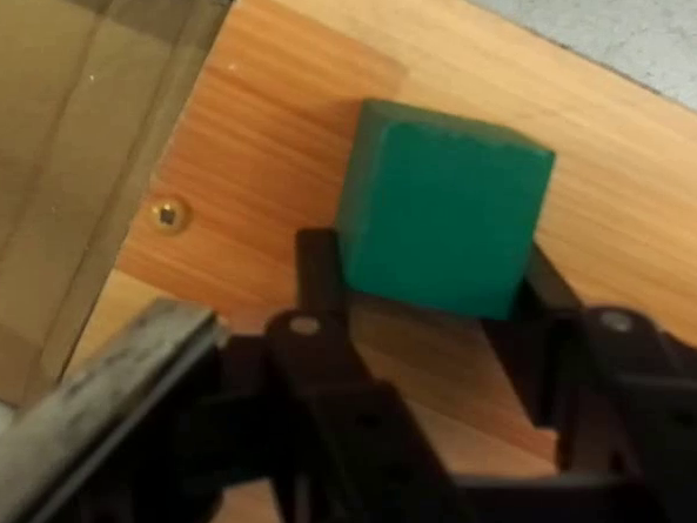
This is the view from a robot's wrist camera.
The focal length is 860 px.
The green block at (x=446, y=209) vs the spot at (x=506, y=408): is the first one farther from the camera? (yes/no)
No.

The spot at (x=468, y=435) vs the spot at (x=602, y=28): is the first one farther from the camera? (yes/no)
No.

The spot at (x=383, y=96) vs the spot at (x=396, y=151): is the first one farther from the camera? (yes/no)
Yes.

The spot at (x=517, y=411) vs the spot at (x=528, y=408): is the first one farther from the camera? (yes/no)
Yes.

